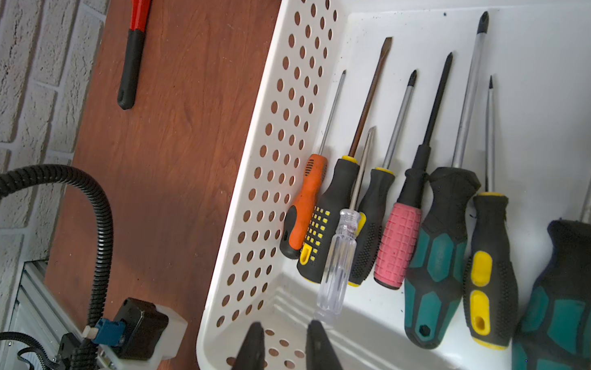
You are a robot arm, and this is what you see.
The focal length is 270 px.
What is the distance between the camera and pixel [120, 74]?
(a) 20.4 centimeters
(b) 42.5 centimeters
b

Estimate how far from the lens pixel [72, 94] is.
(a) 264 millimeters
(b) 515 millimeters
b

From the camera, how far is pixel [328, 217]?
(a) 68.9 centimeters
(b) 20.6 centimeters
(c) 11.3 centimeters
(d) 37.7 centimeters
b

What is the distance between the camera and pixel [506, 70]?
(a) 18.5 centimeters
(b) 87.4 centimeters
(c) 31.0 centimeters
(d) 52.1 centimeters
a

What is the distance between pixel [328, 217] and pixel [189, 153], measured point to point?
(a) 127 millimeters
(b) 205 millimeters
b

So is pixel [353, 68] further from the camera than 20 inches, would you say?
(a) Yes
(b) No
b

